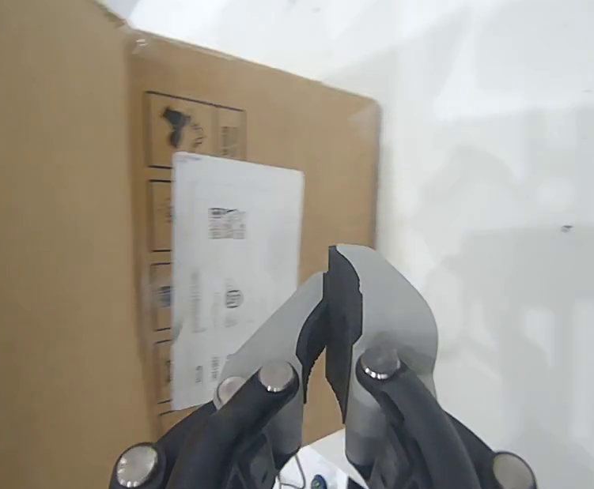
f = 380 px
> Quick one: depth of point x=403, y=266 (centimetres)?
About 24.9 centimetres.
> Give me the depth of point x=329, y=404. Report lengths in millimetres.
It's roughly 250 millimetres from the lens.
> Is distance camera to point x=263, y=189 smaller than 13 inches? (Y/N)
Y.
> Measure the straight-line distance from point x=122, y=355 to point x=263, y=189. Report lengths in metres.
Roughly 0.106 metres.
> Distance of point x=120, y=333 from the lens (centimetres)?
Estimated at 16.8 centimetres.
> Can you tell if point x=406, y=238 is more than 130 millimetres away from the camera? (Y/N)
Y.
